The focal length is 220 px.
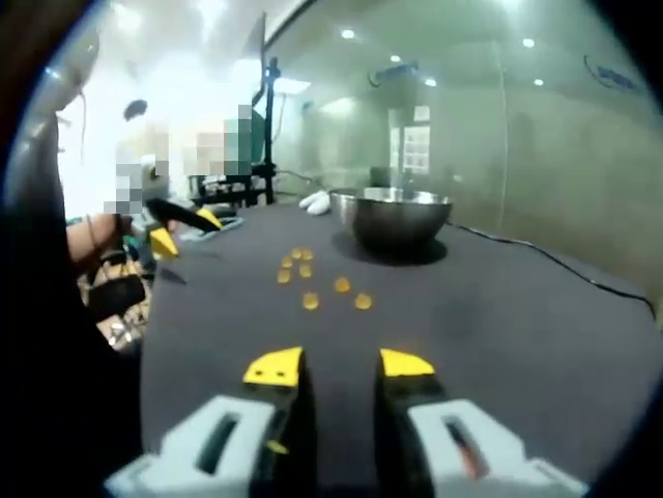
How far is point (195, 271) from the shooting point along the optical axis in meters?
0.260

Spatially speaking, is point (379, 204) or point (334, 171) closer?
point (379, 204)

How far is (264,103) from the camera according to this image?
2.638ft

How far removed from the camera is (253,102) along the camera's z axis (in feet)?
2.232

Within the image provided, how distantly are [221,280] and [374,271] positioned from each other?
0.644 ft

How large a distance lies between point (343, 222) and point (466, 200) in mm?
430

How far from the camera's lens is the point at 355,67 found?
697 millimetres

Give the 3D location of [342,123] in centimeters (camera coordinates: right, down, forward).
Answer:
(0.5, -57.9, 87.4)

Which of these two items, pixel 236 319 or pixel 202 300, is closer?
pixel 236 319

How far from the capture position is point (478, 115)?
0.417 meters

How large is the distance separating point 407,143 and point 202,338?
2.445ft

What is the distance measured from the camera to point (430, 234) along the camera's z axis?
0.285 metres

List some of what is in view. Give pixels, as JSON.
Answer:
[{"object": "dark cable", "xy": [560, 263]}]

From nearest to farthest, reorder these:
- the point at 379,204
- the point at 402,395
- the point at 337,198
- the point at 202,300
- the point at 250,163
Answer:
the point at 402,395, the point at 202,300, the point at 379,204, the point at 337,198, the point at 250,163

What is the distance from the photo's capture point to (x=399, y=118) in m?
0.636

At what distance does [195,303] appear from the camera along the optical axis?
0.191 metres

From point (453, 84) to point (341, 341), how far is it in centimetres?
70.4

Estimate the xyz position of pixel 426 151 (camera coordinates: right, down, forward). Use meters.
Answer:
(0.268, -0.312, 0.599)
